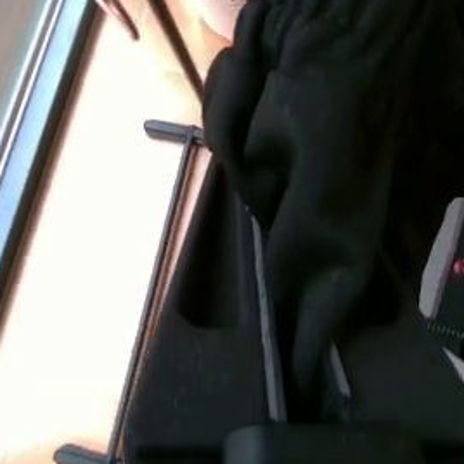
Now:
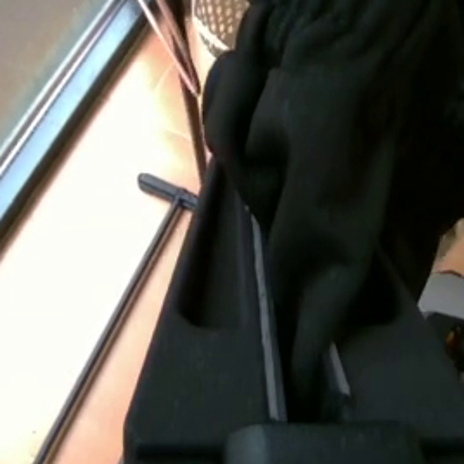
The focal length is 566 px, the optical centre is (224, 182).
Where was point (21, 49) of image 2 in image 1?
out of view
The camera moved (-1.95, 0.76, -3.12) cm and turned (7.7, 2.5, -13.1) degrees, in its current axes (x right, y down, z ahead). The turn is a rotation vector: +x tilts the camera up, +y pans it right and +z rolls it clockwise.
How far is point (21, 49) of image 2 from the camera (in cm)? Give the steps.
Same point in image 1: out of view, so can't triangulate
Depth ≈ 126.8 cm
